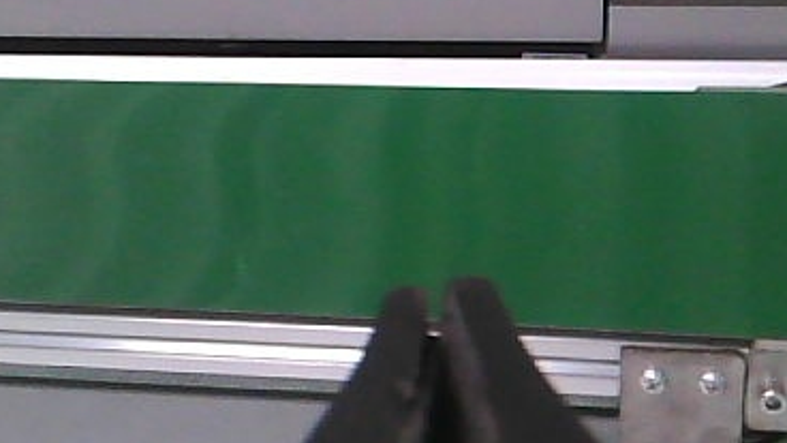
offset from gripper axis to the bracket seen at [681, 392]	Right by 6.5 cm, then down by 11.3 cm.
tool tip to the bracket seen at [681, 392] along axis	14.6 cm.
